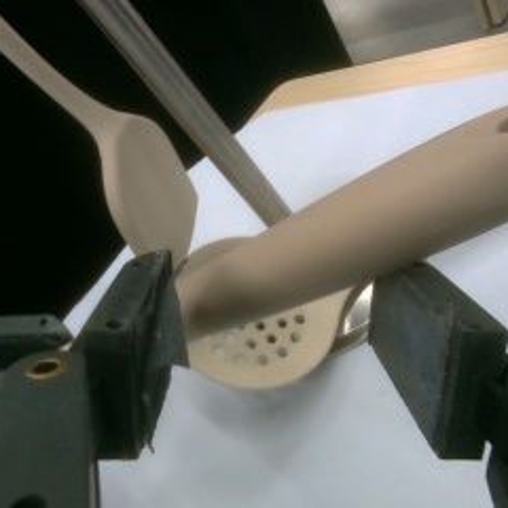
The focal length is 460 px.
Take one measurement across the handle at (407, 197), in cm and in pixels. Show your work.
Real size ~ 2.0 cm
Edges: (391, 162), (433, 252)
Size in pixels = sqrt((433 - 391)**2 + (252 - 162)**2) = 99 px
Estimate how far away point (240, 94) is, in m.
1.22
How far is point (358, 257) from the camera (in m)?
0.09
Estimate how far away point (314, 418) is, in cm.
25.5
